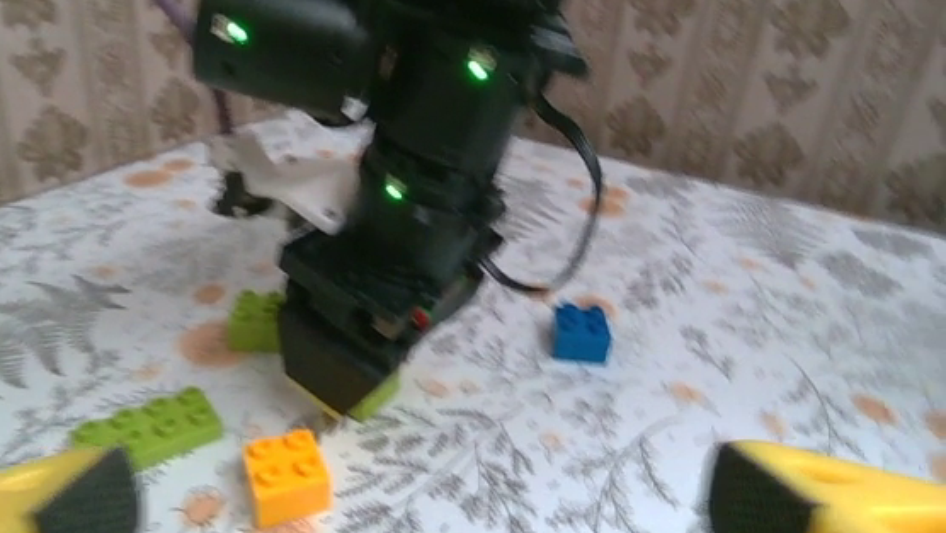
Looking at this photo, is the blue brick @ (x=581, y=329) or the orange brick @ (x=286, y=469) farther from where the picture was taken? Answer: the blue brick
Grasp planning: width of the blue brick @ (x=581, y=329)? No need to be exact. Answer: 3 cm
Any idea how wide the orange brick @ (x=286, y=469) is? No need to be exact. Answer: 3 cm
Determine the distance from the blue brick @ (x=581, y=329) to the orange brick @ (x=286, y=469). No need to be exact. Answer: 19 cm
